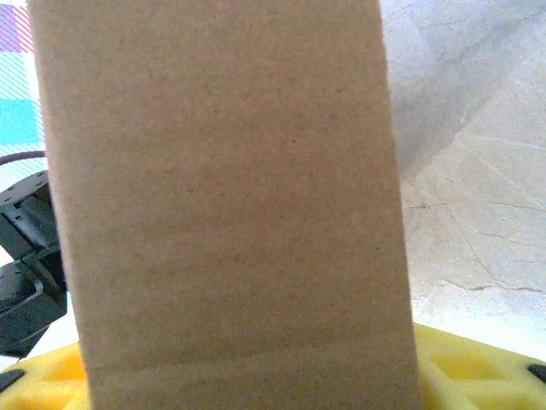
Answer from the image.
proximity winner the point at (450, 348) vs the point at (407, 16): The point at (450, 348)
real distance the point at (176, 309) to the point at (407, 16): 0.212 m
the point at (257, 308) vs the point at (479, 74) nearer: The point at (257, 308)
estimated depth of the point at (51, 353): 0.071 m
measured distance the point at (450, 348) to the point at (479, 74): 0.150 m
